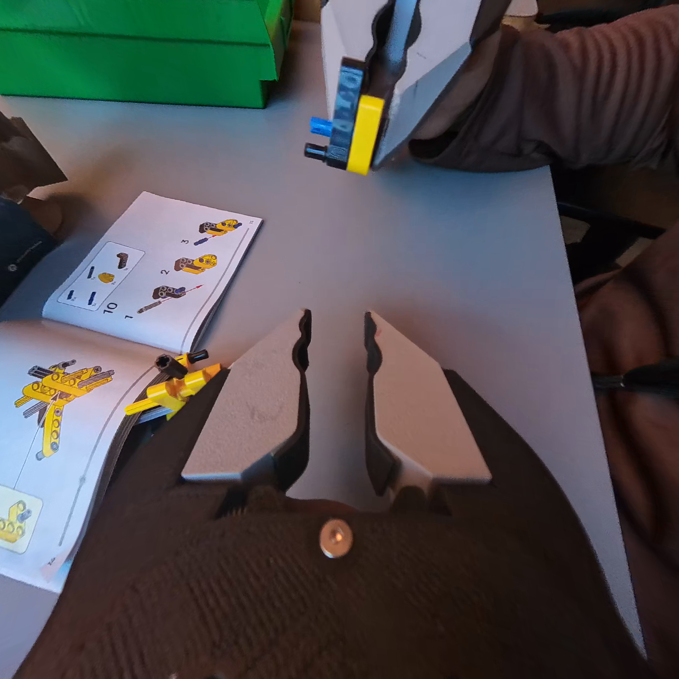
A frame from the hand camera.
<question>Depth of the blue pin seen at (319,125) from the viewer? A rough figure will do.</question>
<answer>10 cm</answer>
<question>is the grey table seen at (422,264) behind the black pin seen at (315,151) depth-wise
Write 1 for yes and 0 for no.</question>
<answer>1</answer>
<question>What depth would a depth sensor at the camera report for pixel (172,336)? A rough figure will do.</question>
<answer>18 cm</answer>
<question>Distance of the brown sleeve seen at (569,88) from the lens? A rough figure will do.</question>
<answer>22 cm</answer>
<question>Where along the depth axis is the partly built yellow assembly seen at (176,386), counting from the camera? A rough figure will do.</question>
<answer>14 cm</answer>
